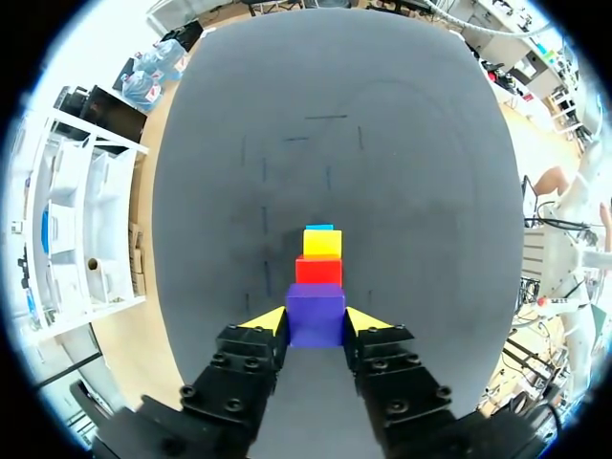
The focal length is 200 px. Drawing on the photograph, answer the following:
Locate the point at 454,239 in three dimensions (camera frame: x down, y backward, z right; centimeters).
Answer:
(0.8, -23.7, 19.9)

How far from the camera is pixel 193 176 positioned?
10.21 inches

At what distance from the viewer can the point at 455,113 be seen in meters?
0.234

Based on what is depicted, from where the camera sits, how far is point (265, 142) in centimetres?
25.2

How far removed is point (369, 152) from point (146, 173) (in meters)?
0.390

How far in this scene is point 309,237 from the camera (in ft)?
0.525

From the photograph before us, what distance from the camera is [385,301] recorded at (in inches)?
9.58

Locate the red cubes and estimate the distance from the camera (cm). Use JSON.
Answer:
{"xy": [318, 270], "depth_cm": 13.1}

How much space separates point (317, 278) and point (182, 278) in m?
0.251

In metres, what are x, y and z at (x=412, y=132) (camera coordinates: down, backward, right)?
(-0.146, -0.240, 0.141)

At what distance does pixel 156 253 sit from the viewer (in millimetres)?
264

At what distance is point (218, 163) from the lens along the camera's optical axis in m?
0.257

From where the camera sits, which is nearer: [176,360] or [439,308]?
[439,308]

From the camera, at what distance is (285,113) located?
0.251m

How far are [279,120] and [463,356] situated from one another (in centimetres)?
49.3

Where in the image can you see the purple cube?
(316, 314)

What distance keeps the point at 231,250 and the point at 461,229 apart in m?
0.326

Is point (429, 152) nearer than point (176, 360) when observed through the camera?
Yes
